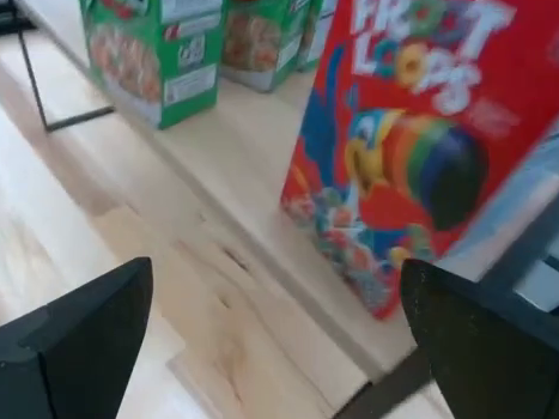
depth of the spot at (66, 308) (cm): 6.9
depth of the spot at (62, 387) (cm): 6.0
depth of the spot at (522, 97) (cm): 9.4
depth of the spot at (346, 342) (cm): 15.6
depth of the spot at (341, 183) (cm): 14.9
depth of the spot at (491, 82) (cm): 9.7
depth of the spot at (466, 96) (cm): 10.3
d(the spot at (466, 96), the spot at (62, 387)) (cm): 11.0
